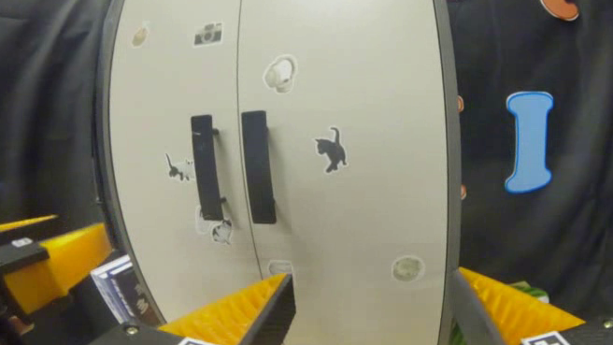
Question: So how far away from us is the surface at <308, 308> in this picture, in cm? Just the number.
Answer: 39.4

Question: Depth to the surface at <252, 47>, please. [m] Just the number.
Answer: 0.341

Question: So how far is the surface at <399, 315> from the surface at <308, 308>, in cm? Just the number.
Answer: 12.9

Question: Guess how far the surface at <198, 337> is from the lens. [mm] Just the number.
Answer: 93

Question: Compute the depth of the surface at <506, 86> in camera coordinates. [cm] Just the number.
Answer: 56.7

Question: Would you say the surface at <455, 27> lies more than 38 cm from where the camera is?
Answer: Yes.

